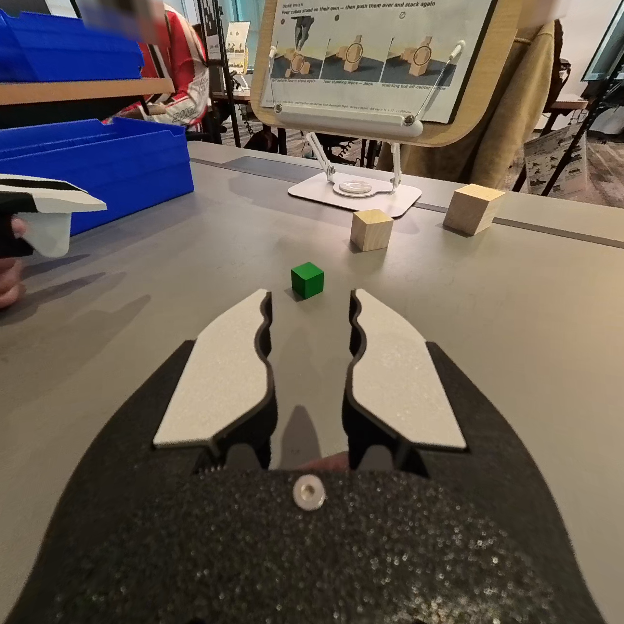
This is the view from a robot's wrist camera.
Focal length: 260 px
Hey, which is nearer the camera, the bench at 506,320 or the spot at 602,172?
the bench at 506,320
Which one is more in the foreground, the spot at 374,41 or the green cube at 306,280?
the green cube at 306,280
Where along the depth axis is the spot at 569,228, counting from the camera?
about 40.0 cm
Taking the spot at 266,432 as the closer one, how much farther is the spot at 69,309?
about 18.7 cm
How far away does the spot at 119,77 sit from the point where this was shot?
about 68.7 cm
